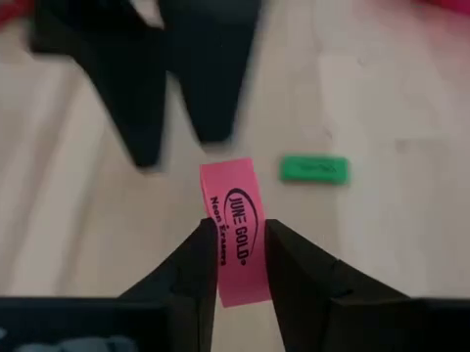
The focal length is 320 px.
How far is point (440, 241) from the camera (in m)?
0.199
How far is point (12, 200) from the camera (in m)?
0.264
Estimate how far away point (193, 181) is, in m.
0.247
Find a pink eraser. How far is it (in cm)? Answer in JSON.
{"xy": [232, 217], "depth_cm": 10.5}
